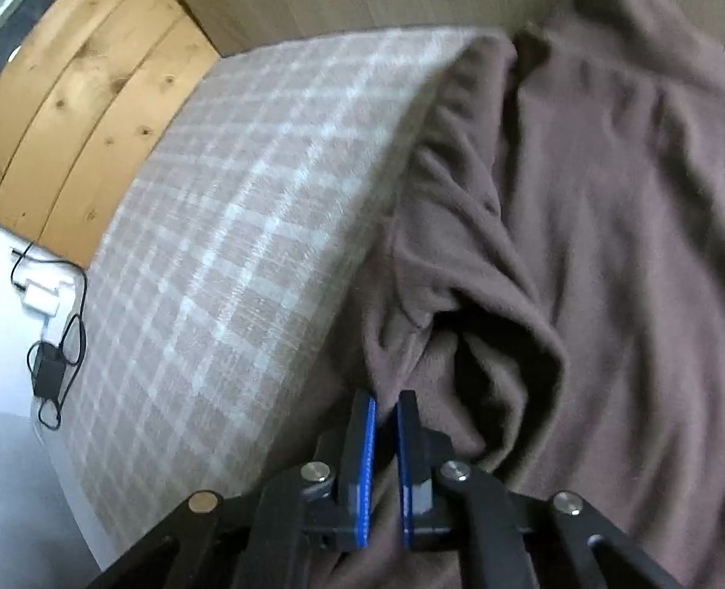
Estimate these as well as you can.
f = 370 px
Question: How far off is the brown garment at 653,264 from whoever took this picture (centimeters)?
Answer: 11.7

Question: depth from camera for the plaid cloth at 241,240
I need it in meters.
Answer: 0.242

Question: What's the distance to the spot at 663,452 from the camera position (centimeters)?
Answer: 9.4

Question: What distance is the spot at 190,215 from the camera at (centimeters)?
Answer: 29.0

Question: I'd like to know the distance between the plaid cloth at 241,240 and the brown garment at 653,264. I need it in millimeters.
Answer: 240

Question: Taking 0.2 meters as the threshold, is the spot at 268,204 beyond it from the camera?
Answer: Yes.

